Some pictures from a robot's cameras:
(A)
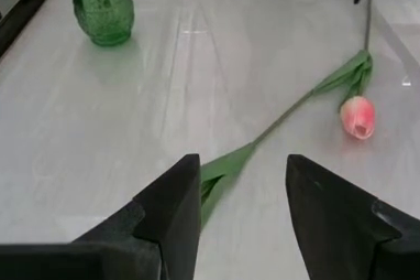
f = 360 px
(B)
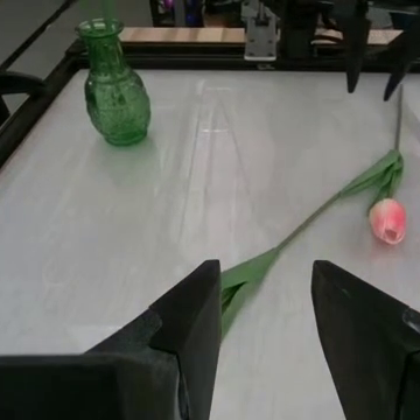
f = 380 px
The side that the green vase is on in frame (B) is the left.
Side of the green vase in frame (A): left.
